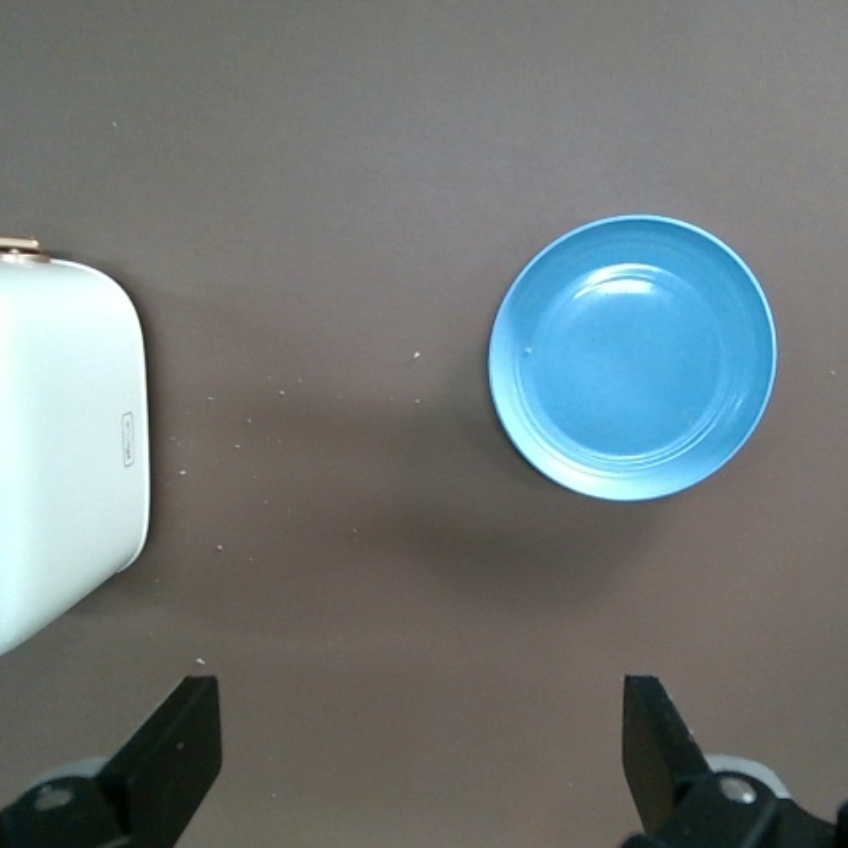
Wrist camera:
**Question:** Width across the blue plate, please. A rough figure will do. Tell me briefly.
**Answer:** Close to 20 cm.

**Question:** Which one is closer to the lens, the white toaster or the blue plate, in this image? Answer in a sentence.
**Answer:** It looks like the white toaster is nearer.

